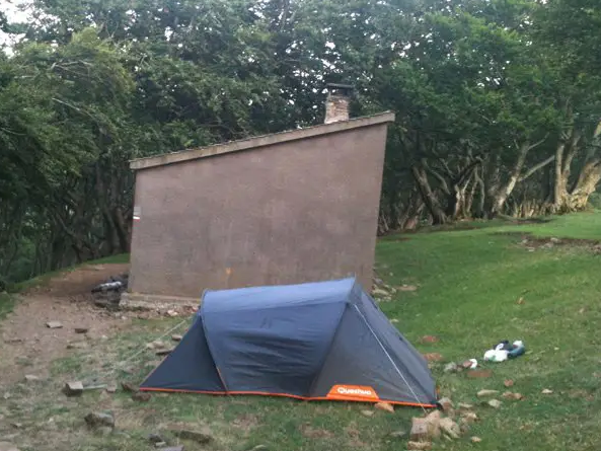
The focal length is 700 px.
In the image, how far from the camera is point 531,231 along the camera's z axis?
23796 mm

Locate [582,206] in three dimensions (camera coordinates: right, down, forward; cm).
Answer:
(1274, -88, 3193)

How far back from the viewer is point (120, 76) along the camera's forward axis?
67.5 feet

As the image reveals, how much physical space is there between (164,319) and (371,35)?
17.5 meters

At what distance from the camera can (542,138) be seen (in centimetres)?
2848

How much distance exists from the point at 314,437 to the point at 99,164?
21.5 metres

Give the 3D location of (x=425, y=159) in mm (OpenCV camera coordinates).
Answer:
(5688, -3016, 31978)

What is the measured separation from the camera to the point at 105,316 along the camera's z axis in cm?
1610

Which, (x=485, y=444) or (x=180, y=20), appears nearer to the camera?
(x=485, y=444)

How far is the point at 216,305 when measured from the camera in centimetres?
1036

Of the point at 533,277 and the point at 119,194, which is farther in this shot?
the point at 119,194

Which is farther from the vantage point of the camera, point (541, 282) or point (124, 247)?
point (124, 247)

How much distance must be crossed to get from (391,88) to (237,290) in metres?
19.6

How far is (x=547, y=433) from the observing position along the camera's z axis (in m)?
7.86

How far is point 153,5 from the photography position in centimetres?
2606

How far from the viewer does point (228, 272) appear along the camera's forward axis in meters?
16.8

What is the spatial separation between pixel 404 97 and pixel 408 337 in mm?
16376

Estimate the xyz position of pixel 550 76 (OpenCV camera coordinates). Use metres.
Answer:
(8.88, -5.29, 24.81)

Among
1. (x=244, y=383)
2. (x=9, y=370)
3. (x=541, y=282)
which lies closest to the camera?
(x=244, y=383)

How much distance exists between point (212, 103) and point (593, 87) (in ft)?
41.5

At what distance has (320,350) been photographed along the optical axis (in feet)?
31.6

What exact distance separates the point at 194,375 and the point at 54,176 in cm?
1133

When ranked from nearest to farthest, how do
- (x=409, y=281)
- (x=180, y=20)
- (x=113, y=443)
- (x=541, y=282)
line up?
(x=113, y=443) < (x=541, y=282) < (x=409, y=281) < (x=180, y=20)
